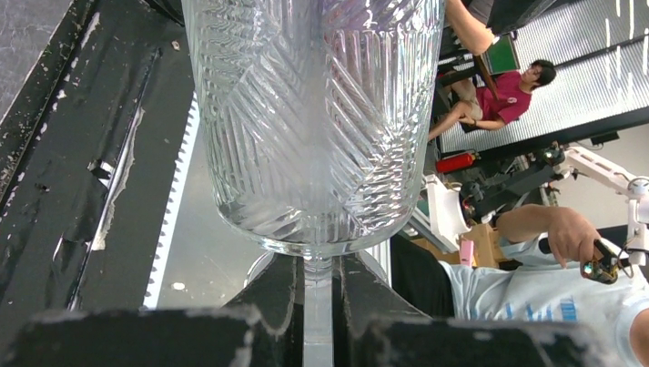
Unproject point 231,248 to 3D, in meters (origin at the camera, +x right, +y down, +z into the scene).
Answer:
(-0.098, 0.068, 0.418)

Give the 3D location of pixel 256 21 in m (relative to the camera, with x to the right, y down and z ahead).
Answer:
(-0.014, -0.032, 0.078)

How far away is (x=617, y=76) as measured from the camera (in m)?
3.747

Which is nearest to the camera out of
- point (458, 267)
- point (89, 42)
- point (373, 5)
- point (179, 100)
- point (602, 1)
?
point (373, 5)

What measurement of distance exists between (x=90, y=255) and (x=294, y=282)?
270 millimetres

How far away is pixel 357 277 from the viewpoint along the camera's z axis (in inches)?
3.61

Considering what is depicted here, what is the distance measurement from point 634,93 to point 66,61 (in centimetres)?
463.2

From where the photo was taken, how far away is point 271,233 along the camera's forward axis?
103 millimetres

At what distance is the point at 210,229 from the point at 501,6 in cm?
33.5

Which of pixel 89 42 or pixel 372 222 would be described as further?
pixel 89 42

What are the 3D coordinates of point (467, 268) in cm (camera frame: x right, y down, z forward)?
(40.6, 24.1, 111.8)

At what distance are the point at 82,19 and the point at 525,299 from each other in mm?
1020

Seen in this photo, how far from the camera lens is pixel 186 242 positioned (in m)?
0.372

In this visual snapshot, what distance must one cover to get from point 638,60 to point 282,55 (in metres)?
4.815

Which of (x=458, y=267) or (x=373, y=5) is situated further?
(x=458, y=267)

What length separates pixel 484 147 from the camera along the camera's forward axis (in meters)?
4.241

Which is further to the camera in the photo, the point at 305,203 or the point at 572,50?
the point at 572,50

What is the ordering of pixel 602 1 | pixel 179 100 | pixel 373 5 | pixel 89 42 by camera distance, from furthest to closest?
pixel 602 1
pixel 179 100
pixel 89 42
pixel 373 5

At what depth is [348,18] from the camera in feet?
0.253

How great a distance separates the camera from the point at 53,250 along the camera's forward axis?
0.912ft

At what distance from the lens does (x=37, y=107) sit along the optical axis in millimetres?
293

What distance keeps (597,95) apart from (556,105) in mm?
356

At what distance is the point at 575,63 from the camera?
155.22 inches
